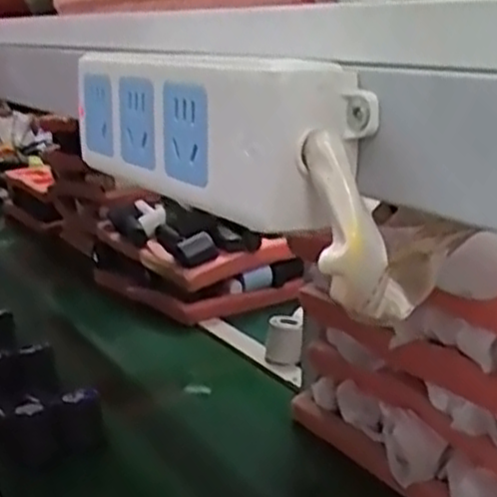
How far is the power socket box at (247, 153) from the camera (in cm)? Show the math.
Edge pixels: (79, 117), (377, 130)
Actual span ~ 11.5 cm
Span in pixels = sqrt((377 - 79)**2 + (130 - 117)**2) = 298 px
Focal length ~ 780 px
Distance = focal length * actual span / span in pixels = 780 * 11.5 / 298 = 30.1 cm
